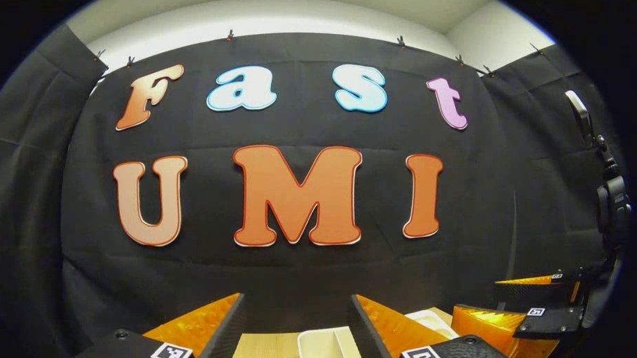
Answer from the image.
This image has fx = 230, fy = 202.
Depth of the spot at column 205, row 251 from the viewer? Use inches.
About 21.0 inches.
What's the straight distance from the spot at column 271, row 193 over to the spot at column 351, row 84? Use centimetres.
About 50.4 centimetres.
